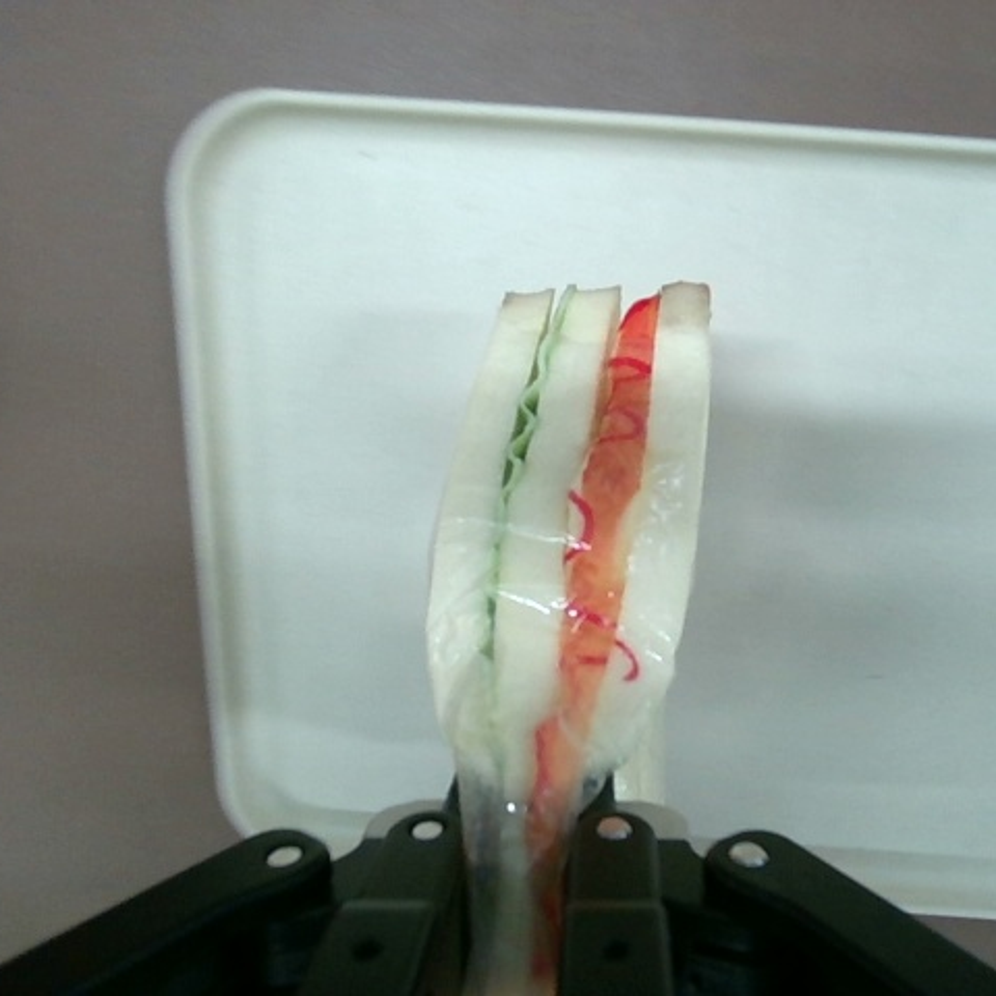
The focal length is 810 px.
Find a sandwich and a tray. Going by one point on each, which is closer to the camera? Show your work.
Sandwich: at (567, 561), depth ≈ 12.7 cm
Tray: at (976, 418), depth ≈ 25.7 cm
Depths: 12.7 < 25.7
Closer to the camera: sandwich
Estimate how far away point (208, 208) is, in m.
0.248
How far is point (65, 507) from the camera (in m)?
0.281
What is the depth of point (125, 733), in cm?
30.7
